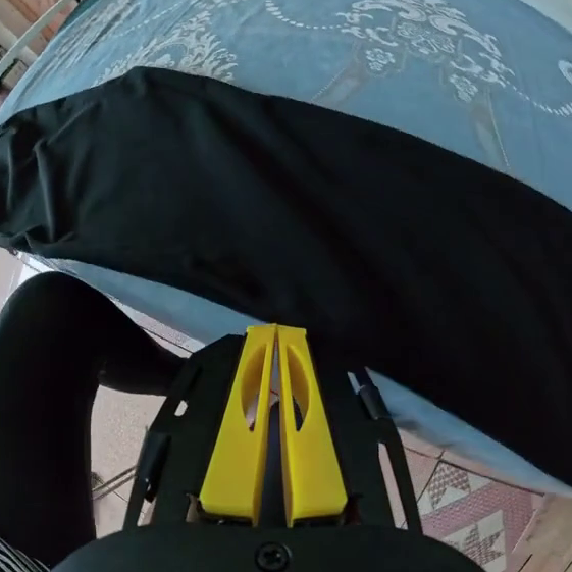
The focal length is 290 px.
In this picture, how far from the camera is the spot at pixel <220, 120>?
0.452 m
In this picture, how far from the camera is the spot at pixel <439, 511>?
0.964 m
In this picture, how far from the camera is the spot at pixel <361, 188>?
0.391 m
